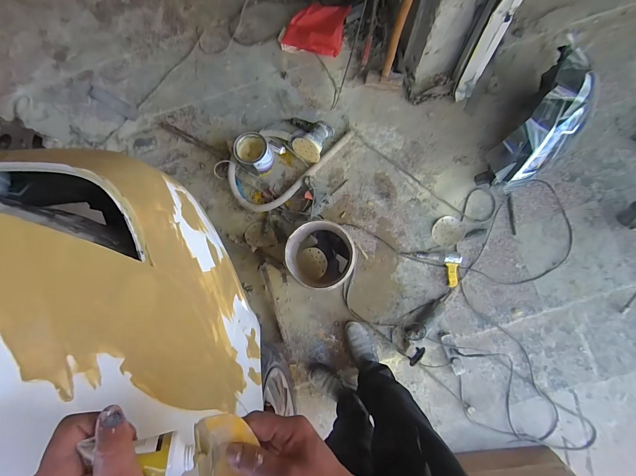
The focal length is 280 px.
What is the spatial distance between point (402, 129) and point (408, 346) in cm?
100.2

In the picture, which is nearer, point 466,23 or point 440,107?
point 466,23

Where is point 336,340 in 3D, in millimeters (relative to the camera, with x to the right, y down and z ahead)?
(81, 446, 1243)

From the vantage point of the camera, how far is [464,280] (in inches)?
49.04

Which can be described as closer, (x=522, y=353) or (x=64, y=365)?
(x=64, y=365)

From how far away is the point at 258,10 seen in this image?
1.509m

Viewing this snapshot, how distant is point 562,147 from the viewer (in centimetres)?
115.8

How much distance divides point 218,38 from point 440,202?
55.37 inches

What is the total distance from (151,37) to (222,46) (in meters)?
0.403

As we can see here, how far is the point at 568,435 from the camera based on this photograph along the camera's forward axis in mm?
1156

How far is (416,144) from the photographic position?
1.363 m

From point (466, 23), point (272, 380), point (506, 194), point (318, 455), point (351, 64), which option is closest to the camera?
point (318, 455)

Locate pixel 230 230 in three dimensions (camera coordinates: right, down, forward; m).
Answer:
(-0.422, -0.036, 1.366)

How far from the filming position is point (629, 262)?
121.6 cm

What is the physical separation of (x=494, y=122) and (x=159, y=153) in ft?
5.360

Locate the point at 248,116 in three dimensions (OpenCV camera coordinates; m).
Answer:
(-0.351, -0.610, 1.426)

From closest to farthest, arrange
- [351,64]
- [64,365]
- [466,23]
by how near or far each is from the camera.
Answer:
[64,365] → [466,23] → [351,64]

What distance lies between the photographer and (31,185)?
0.722m

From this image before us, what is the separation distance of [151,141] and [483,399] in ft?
6.365

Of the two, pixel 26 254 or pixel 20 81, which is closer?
pixel 26 254

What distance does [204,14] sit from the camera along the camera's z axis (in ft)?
5.016

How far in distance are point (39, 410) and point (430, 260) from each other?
1234 mm

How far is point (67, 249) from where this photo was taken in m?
0.380
